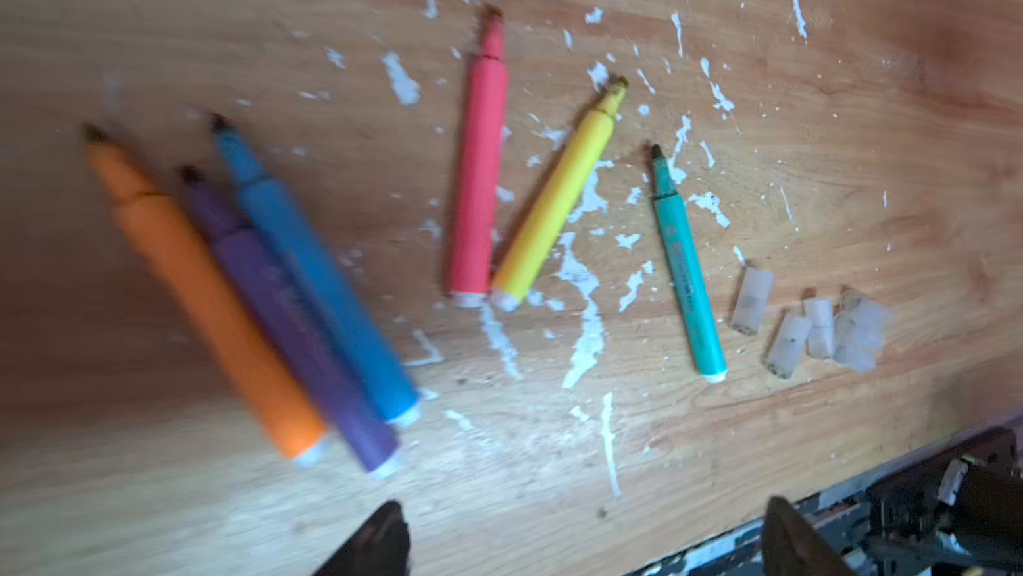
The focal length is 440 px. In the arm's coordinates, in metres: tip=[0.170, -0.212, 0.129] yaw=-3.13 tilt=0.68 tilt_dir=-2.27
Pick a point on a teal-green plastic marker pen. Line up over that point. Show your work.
Teal-green plastic marker pen: at (669, 205)
Where the gripper would land: (451, 405)
Gap right in the picture: about 0.107 m
Gap up in the picture: about 0.087 m
Picture right, in the arm's axes = (cos(yaw), sin(yaw)) = (cos(-3.13), sin(-3.13)) = (-1.000, -0.012)
Picture up, in the arm's axes = (-sin(yaw), cos(yaw)) = (0.012, -1.000)
Move = gap right * picture right + gap up * picture up = 0.107 * (-1.000, -0.012) + 0.087 * (0.012, -1.000) = (-0.106, -0.088) m
Goal = tip + move = (0.170, -0.212) + (-0.106, -0.088) = (0.064, -0.300) m
Distance to move = sqrt((-0.106)^2 + (-0.088)^2) = 0.138 m
Lined up to begin with (within 0.02 m)? 0.138 >= 0.02, so no
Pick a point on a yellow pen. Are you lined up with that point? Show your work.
Yellow pen: at (555, 202)
Where the gripper would land: (451, 405)
Gap right in the picture: about 0.043 m
Gap up in the picture: about 0.085 m
Picture right, in the arm's axes = (cos(yaw), sin(yaw)) = (cos(-3.13), sin(-3.13)) = (-1.000, -0.012)
Picture up, in the arm's axes = (-sin(yaw), cos(yaw)) = (0.012, -1.000)
Move = gap right * picture right + gap up * picture up = 0.043 * (-1.000, -0.012) + 0.085 * (0.012, -1.000) = (-0.042, -0.086) m
Goal = tip + move = (0.170, -0.212) + (-0.042, -0.086) = (0.128, -0.298) m
Distance to move = sqrt((-0.042)^2 + (-0.086)^2) = 0.096 m
Lined up (within 0.02 m)? 0.096 >= 0.02, so no
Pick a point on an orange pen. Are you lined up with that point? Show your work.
Orange pen: at (165, 238)
Where the gripper would land: (451, 405)
Gap right in the picture: about -0.094 m
Gap up in the picture: about 0.063 m
Picture right, in the arm's axes = (cos(yaw), sin(yaw)) = (cos(-3.13), sin(-3.13)) = (-1.000, -0.012)
Picture up, in the arm's axes = (-sin(yaw), cos(yaw)) = (0.012, -1.000)
Move = gap right * picture right + gap up * picture up = -0.094 * (-1.000, -0.012) + 0.063 * (0.012, -1.000) = (0.095, -0.062) m
Goal = tip + move = (0.170, -0.212) + (0.095, -0.062) = (0.265, -0.274) m
Distance to move = sqrt(0.095^2 + (-0.062)^2) = 0.113 m
Lined up (within 0.02 m)? 0.113 >= 0.02, so no
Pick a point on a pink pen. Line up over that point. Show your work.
Pink pen: at (485, 114)
Where the gripper would land: (451, 405)
Gap right in the picture: about 0.010 m
Gap up in the picture: about 0.117 m
Picture right, in the arm's axes = (cos(yaw), sin(yaw)) = (cos(-3.13), sin(-3.13)) = (-1.000, -0.012)
Picture up, in the arm's axes = (-sin(yaw), cos(yaw)) = (0.012, -1.000)
Move = gap right * picture right + gap up * picture up = 0.010 * (-1.000, -0.012) + 0.117 * (0.012, -1.000) = (-0.009, -0.117) m
Goal = tip + move = (0.170, -0.212) + (-0.009, -0.117) = (0.161, -0.329) m
Distance to move = sqrt((-0.009)^2 + (-0.117)^2) = 0.117 m
Lined up to begin with (within 0.02 m)? 0.117 >= 0.02, so no
